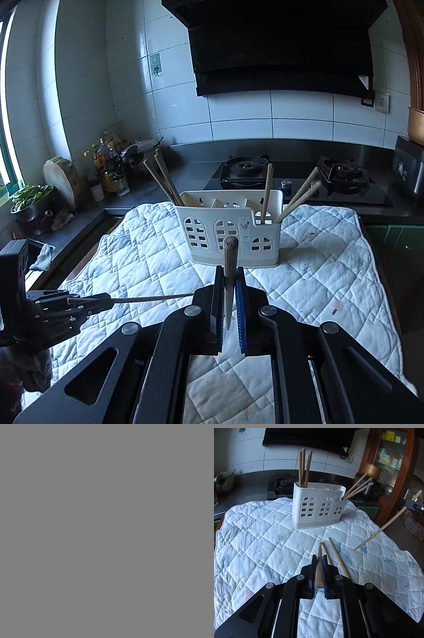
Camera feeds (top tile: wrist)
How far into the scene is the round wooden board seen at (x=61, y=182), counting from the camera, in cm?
~74.2 centimeters

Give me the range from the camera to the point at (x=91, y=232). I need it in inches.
~29.3 inches

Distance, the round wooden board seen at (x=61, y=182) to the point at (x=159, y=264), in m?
~0.714 meters

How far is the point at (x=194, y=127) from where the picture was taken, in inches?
~41.9 inches

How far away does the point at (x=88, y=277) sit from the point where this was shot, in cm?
~42.8 centimeters

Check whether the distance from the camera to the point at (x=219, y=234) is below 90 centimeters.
yep

